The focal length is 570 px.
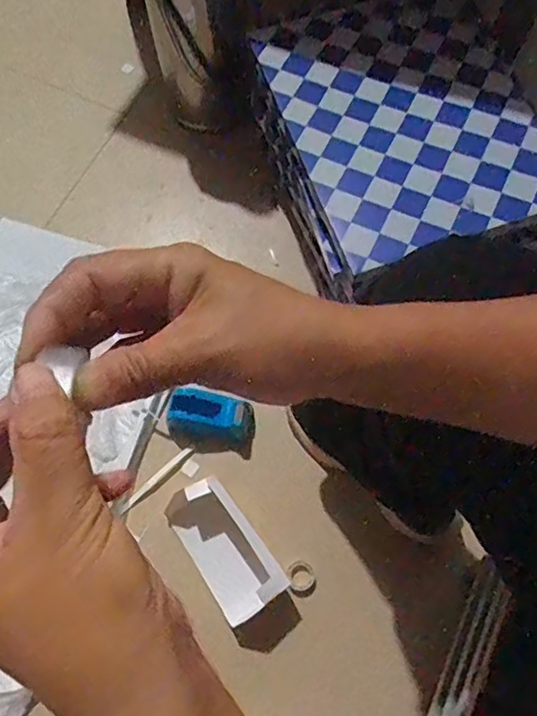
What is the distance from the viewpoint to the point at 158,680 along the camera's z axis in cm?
18.0

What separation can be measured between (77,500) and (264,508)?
0.604m

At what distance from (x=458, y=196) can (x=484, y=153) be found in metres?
0.071

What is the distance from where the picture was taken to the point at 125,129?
1.001m

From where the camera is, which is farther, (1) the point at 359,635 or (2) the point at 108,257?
(1) the point at 359,635

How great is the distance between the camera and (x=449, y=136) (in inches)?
28.17

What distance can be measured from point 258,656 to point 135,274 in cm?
60.8

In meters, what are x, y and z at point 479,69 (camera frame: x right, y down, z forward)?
(0.276, -0.377, 0.743)

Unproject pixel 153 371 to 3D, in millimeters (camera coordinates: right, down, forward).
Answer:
(-49, 6, 240)

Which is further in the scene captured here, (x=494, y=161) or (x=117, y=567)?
(x=494, y=161)

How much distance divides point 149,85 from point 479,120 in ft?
1.982

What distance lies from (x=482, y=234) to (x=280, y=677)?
23.04 inches

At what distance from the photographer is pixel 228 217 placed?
934 millimetres

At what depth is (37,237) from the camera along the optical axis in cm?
88.5

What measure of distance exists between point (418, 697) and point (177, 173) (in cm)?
84.2

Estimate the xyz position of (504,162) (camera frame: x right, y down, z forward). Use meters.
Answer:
(0.287, -0.238, 0.692)

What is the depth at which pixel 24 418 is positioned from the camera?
19.4cm

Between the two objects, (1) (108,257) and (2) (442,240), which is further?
(2) (442,240)

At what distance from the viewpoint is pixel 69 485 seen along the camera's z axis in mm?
188

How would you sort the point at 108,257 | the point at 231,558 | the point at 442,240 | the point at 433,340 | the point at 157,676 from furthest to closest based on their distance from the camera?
the point at 231,558 > the point at 442,240 > the point at 433,340 > the point at 108,257 > the point at 157,676

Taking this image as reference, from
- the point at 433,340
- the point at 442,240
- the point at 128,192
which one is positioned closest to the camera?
the point at 433,340

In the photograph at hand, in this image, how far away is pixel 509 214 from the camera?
0.670 meters

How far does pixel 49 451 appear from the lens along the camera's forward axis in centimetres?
18.8
